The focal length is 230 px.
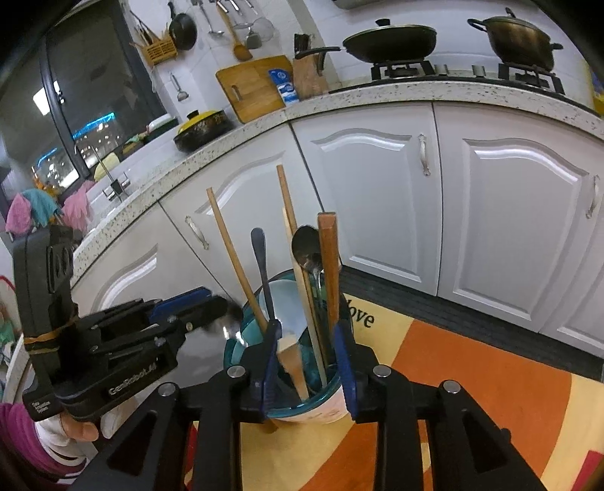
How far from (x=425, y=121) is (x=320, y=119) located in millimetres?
303

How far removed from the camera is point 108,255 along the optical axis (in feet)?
1.292

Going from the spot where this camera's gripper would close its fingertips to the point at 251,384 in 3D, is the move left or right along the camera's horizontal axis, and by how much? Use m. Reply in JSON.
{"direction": "left", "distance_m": 0.020}

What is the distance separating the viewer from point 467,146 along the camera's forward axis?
0.360 meters

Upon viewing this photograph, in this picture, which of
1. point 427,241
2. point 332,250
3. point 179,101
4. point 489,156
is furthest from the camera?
point 179,101

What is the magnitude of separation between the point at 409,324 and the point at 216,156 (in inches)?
21.76

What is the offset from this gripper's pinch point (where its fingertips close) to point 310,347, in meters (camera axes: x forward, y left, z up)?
(0.088, -0.005, -0.040)

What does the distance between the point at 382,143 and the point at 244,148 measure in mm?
373

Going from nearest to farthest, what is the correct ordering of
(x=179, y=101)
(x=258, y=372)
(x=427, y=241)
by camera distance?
1. (x=258, y=372)
2. (x=427, y=241)
3. (x=179, y=101)

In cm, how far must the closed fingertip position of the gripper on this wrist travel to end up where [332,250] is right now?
5.0

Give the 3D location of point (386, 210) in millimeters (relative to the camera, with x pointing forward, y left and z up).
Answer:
(669, -255, 179)

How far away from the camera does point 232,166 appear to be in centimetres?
56.9

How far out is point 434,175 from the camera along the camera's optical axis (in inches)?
18.68

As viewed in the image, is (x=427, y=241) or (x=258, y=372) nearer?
(x=258, y=372)

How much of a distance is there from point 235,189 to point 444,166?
54.5 cm

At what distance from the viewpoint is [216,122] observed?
29.56 inches

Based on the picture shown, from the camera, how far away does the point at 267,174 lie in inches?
25.95

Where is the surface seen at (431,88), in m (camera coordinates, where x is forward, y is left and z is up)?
(0.304, -0.253, 0.358)

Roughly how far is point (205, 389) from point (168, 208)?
0.538 meters

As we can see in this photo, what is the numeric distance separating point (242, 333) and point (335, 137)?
59.4cm

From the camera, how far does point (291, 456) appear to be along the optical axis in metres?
0.204

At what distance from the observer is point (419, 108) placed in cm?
37.3

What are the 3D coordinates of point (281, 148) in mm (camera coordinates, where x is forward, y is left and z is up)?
(662, 69, 376)

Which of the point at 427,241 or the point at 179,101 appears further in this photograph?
the point at 179,101

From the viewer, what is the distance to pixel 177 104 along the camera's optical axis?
779mm

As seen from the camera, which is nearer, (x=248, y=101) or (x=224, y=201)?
(x=224, y=201)

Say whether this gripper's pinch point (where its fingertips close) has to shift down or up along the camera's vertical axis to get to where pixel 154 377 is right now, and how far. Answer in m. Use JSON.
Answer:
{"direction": "down", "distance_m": 0.019}
